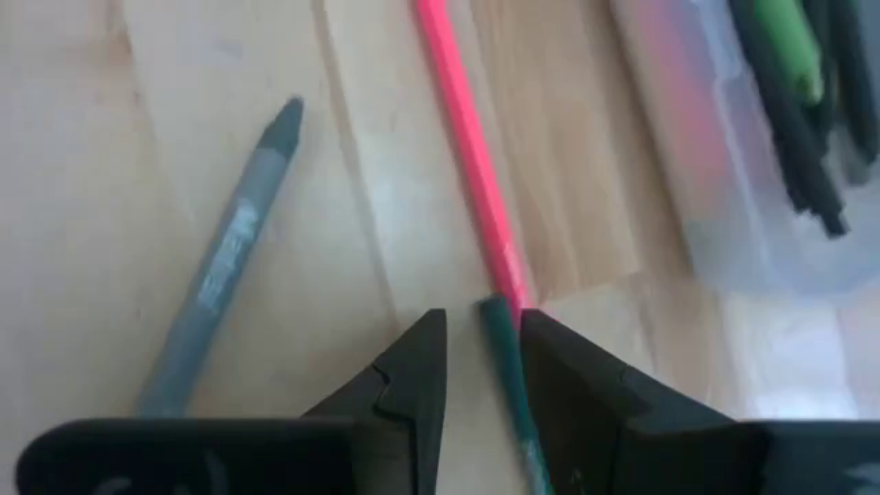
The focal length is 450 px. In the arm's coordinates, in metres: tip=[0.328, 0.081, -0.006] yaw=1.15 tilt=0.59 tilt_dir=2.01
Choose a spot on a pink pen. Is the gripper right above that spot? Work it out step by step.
Pink pen: pixel (468, 138)
Going straight down, the gripper lands at: (462, 323)
Offset right in the picture: about 0.001 m
Offset up in the picture: about 0.051 m
Picture right, in the arm's axes = (cos(yaw), sin(yaw)) = (cos(1.15), sin(1.15)) = (0.408, 0.913)
Picture up, in the arm's axes = (-sin(yaw), cos(yaw)) = (-0.913, 0.408)
Move = offset right * picture right + offset up * picture up = 0.001 * (0.408, 0.913) + 0.051 * (-0.913, 0.408) = (-0.046, 0.022) m
Target = tip + move = (0.328, 0.081) + (-0.046, 0.022) = (0.282, 0.103) m
Length of the move = sqrt((-0.046)^2 + 0.022^2) = 0.051 m
Lined up (within 0.02 m)? 0.051 >= 0.02, so no
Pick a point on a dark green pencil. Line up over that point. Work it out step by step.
Dark green pencil: pixel (498, 343)
Going straight down, the gripper lands at: (462, 323)
Offset right in the picture: about 0.010 m
Offset up in the picture: about -0.005 m
Picture right, in the arm's axes = (cos(yaw), sin(yaw)) = (cos(1.15), sin(1.15)) = (0.408, 0.913)
Picture up, in the arm's axes = (-sin(yaw), cos(yaw)) = (-0.913, 0.408)
Move = offset right * picture right + offset up * picture up = 0.010 * (0.408, 0.913) + (-0.005) * (-0.913, 0.408) = (0.009, 0.007) m
Target = tip + move = (0.328, 0.081) + (0.009, 0.007) = (0.337, 0.088) m
Length of the move = sqrt(0.009^2 + 0.007^2) = 0.011 m
Already lined up (within 0.02 m)? 0.011 < 0.02, so yes
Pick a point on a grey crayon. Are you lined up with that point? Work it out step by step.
Grey crayon: pixel (220, 268)
Going straight down, the gripper lands at: (462, 323)
Offset right in the picture: about -0.059 m
Offset up in the picture: about 0.014 m
Picture right, in the arm's axes = (cos(yaw), sin(yaw)) = (cos(1.15), sin(1.15)) = (0.408, 0.913)
Picture up, in the arm's axes = (-sin(yaw), cos(yaw)) = (-0.913, 0.408)
Move = offset right * picture right + offset up * picture up = -0.059 * (0.408, 0.913) + 0.014 * (-0.913, 0.408) = (-0.037, -0.048) m
Target = tip + move = (0.328, 0.081) + (-0.037, -0.048) = (0.291, 0.033) m
Length of the move = sqrt((-0.037)^2 + (-0.048)^2) = 0.061 m
Lined up (within 0.02 m)? 0.061 >= 0.02, so no
